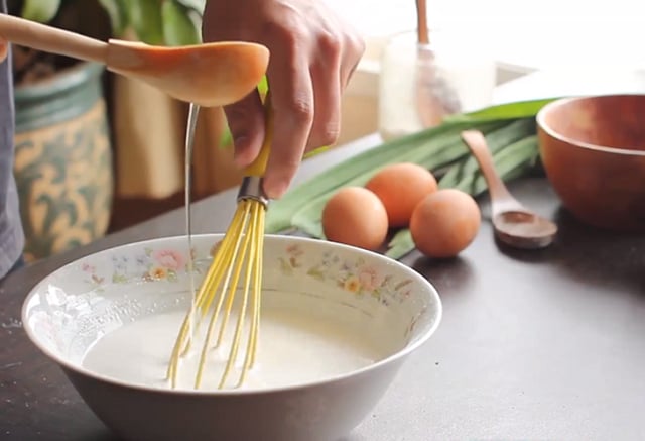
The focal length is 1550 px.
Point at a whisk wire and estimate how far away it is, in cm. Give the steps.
Location: (228, 280)
Edges: (198, 387), (268, 94)
Apparent span = sqrt((268 - 198)^2 + (387 - 94)^2) = 301 px
Real span ≈ 17.5 cm
Depth = focal length * real span / apparent span = 1550 * 17.5 / 301 = 90.1 cm
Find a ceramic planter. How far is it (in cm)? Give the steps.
Location: (62, 161)
Edges: (56, 252), (69, 69)
Apparent span = sqrt((69 - 56)^2 + (252 - 69)^2) = 183 px
Real span ≈ 20.0 cm
Depth = focal length * real span / apparent span = 1550 * 20.0 / 183 = 169.4 cm
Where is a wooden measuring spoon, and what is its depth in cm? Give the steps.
Location: (508, 206)
Edges: (463, 131), (536, 247)
Apparent span = sqrt((536 - 463)^2 + (247 - 131)^2) = 137 px
Real span ≈ 10.1 cm
Depth = focal length * real span / apparent span = 1550 * 10.1 / 137 = 114.3 cm
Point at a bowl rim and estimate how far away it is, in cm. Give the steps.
Location: (235, 391)
Edges: (26, 330), (440, 318)
Apparent span = sqrt((440 - 26)^2 + (330 - 318)^2) = 414 px
Real span ≈ 21.9 cm
Depth = focal length * real span / apparent span = 1550 * 21.9 / 414 = 82.0 cm
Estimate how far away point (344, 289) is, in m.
0.946
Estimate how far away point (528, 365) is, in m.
0.946
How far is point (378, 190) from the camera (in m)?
1.130
